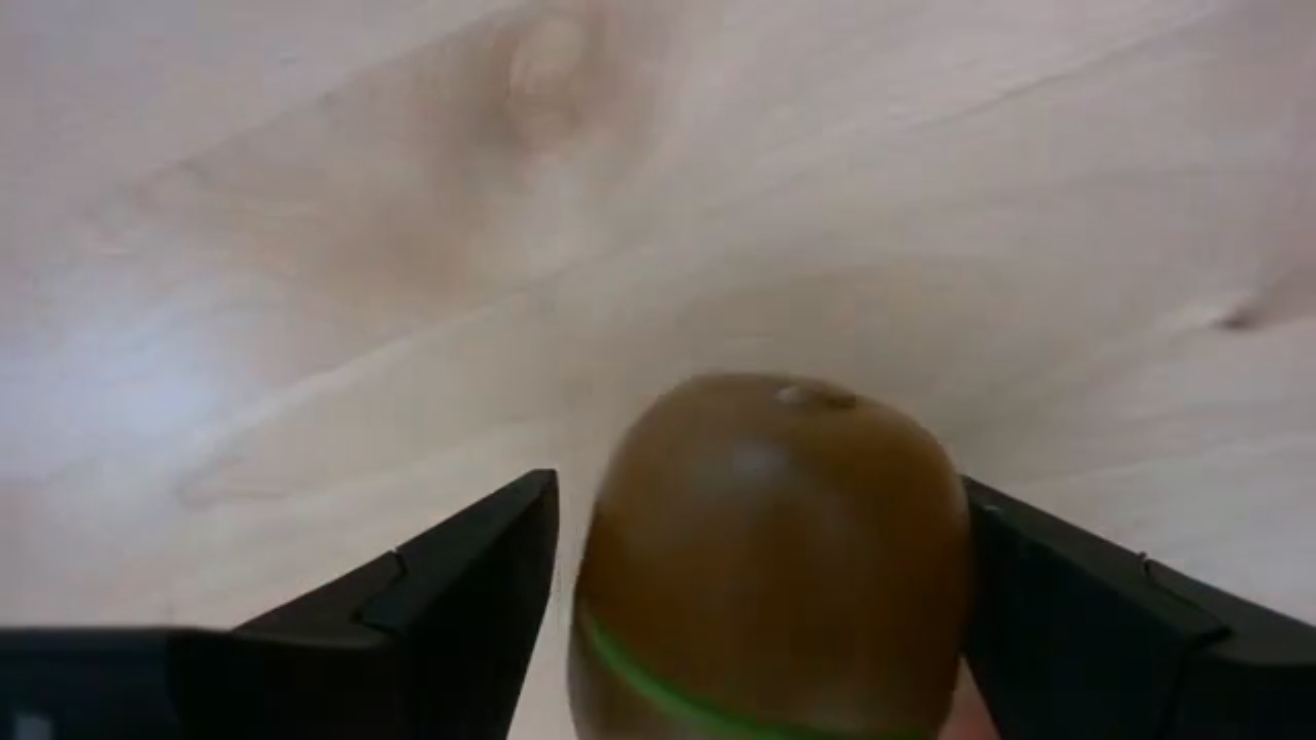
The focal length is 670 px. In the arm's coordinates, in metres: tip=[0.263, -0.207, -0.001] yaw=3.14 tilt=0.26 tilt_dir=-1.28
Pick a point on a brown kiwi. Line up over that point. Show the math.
Brown kiwi: pixel (772, 556)
Where the gripper would land: (725, 493)
Gap right in the picture ≈ 0.005 m
Gap up in the picture ≈ 0.002 m
Picture right, in the arm's axes = (cos(yaw), sin(yaw)) = (cos(3.14), sin(3.14)) = (-1.000, 0.002)
Picture up, in the arm's axes = (-sin(yaw), cos(yaw)) = (-0.002, -1.000)
Move = gap right * picture right + gap up * picture up = 0.005 * (-1.000, 0.002) + 0.002 * (-0.002, -1.000) = (-0.005, -0.002) m
Goal = tip + move = (0.263, -0.207) + (-0.005, -0.002) = (0.258, -0.209) m
Distance to move = sqrt((-0.005)^2 + (-0.002)^2) = 0.005 m
Lined up already (within 0.02 m)? 0.005 < 0.02, so yes
